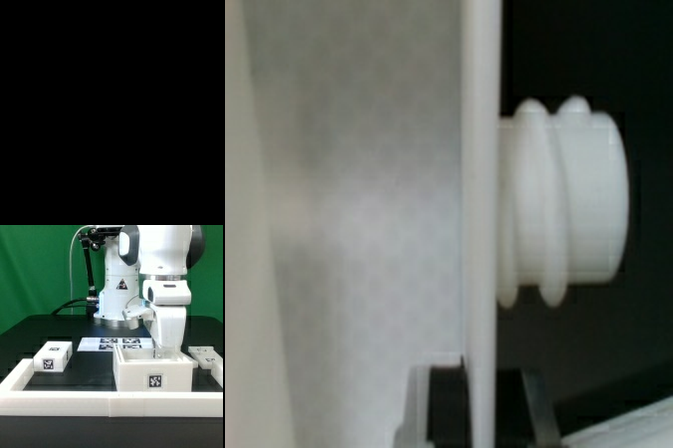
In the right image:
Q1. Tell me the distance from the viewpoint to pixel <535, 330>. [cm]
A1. Approximately 14.9 centimeters

